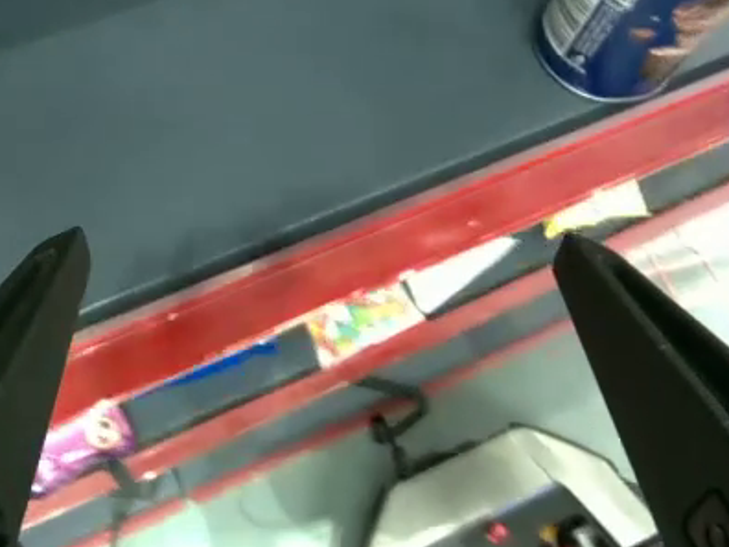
Find the depth of the spot at [35, 286]. (in inches) Round it. Roughly 4 inches.
How do the spot at [168, 485] and the red lip at [300, 288] compare, which is closer to the camera? The closer one is the red lip at [300, 288].
Camera distance of the spot at [426, 194]? (in inches) Round it. I'd say 10 inches.
Estimate depth: the spot at [308, 435]. (in inches) Round it. The camera is 42 inches from the spot at [308, 435].
Quick sanity check: the spot at [345, 223] more than 21 inches out from the camera? Answer yes or no. no
How far off is the spot at [509, 481] from whoever took this picture? (in inches) Round it. The spot at [509, 481] sits about 39 inches away.
